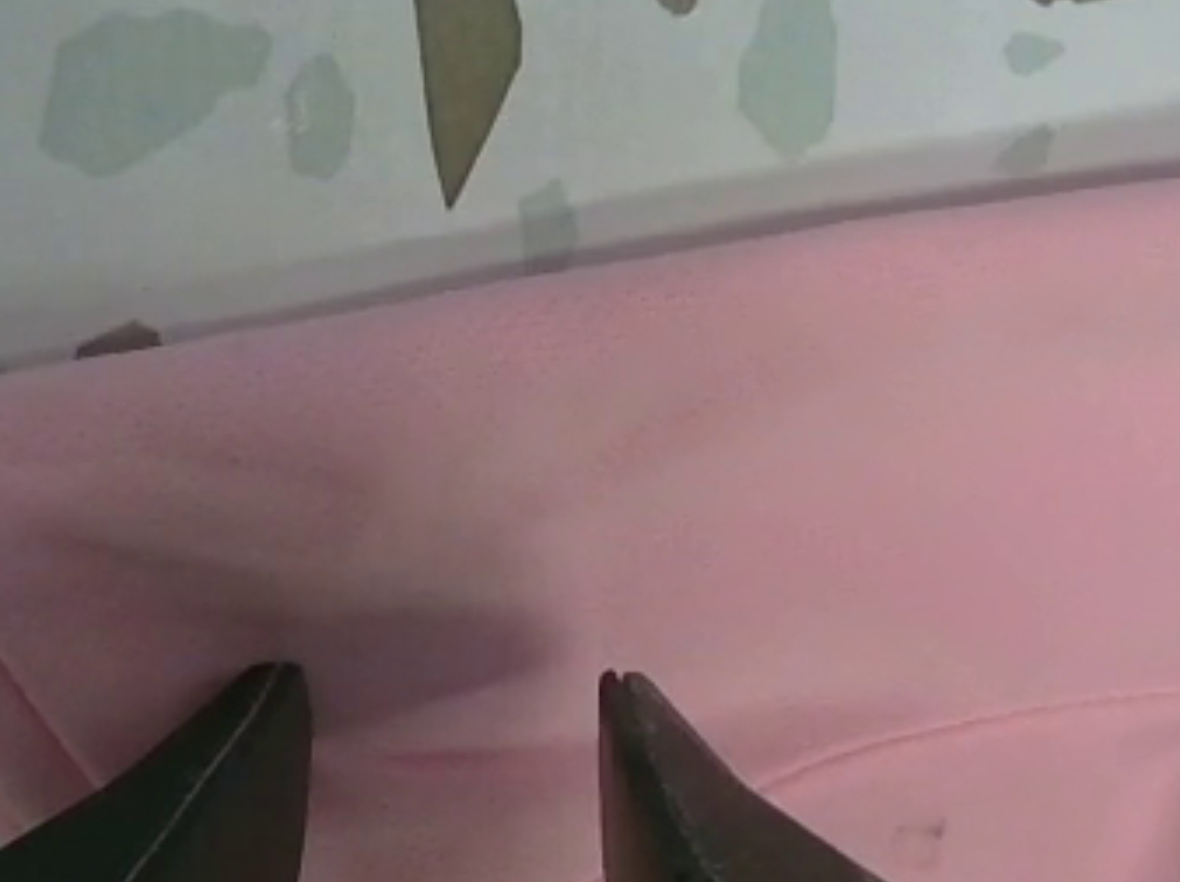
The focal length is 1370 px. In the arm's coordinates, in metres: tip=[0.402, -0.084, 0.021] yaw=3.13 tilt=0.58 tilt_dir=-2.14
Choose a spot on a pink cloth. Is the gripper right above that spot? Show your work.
Pink cloth: at (1125, 554)
Where the gripper would land: (430, 666)
Error right in the picture ≈ 0.098 m
Error up in the picture ≈ 0.000 m
Picture right, in the arm's axes = (cos(yaw), sin(yaw)) = (cos(3.13), sin(3.13)) = (-1.000, 0.012)
Picture up, in the arm's axes = (-sin(yaw), cos(yaw)) = (-0.012, -1.000)
Move = error right × picture right + error up × picture up = 0.098 × (-1.000, 0.012) + 0.000 × (-0.012, -1.000) = (-0.098, 0.001) m
Goal = tip + move = (0.402, -0.084) + (-0.098, 0.001) = (0.304, -0.083) m
Distance to move = √((-0.098)² + 0.001²) = 0.098 m
Lined up (within 0.02 m)? 0.098 ≥ 0.02, so no
